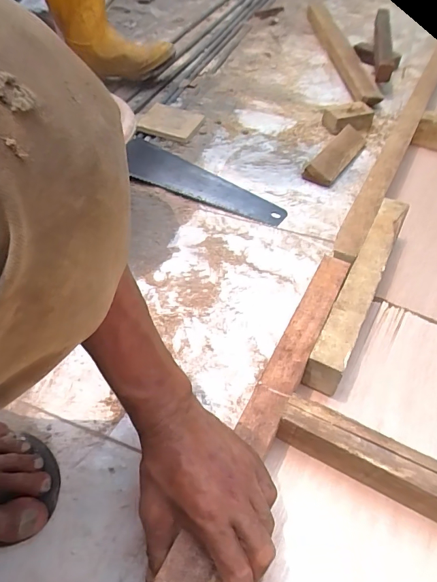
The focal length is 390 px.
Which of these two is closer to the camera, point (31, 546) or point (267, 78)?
point (31, 546)

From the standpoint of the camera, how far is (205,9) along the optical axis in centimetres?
173.7

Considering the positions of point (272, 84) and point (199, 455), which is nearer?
point (199, 455)

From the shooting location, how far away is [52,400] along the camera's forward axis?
459mm

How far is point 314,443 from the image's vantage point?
1.218ft

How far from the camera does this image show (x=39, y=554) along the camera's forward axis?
36.2 centimetres

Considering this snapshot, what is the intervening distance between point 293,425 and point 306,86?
3.175ft

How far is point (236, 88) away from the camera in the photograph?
102.8 centimetres

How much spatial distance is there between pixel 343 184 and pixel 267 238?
0.218 metres

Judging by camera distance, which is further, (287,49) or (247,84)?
(287,49)

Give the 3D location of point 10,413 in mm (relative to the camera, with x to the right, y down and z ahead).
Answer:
(-236, 140, 447)

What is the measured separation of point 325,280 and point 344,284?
23 millimetres

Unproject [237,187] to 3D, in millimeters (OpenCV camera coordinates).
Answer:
(34, -188, 718)

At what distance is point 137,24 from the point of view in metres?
1.457

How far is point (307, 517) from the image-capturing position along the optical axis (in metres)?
0.371

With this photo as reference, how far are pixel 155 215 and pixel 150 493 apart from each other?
471 mm

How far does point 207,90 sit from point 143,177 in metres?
0.432

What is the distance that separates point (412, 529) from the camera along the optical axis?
354 millimetres

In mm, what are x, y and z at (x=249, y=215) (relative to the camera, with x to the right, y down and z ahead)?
(53, -131, 678)

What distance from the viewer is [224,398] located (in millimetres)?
458

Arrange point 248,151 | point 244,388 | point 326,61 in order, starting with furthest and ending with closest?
point 326,61
point 248,151
point 244,388

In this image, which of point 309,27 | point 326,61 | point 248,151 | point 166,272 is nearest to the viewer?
point 166,272

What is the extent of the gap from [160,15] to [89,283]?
1.880 metres
